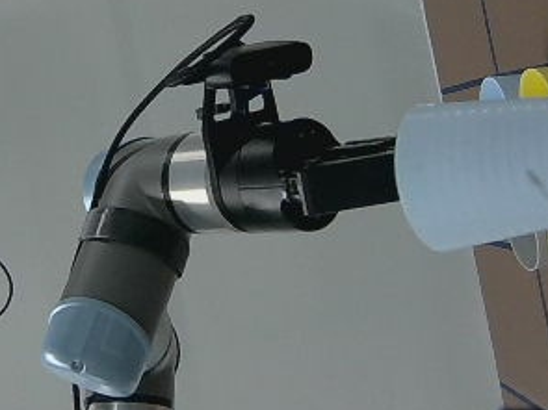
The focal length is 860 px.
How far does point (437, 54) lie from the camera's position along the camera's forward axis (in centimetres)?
140.3

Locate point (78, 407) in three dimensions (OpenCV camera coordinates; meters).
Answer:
(-0.164, 0.170, 0.732)

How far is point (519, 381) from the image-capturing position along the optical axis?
4.599ft

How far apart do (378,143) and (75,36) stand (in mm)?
1977

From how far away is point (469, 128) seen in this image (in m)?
0.494

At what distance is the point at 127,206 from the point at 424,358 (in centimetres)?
193.6

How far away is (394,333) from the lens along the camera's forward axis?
2.450 metres

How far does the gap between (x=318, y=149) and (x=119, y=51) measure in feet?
6.263

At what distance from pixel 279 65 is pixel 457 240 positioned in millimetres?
176

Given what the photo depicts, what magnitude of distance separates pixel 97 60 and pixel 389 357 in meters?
1.146

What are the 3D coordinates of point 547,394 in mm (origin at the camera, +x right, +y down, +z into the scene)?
(377, 261, 1295)

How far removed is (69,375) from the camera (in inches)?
23.74

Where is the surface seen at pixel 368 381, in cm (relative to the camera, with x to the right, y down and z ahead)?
(25.1, 47.5, 245.6)

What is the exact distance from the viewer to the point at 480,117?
0.495 m

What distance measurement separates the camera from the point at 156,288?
0.629 m

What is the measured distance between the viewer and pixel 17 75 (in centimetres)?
235.8

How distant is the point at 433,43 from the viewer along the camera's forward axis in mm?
1412

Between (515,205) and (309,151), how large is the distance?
0.464 feet
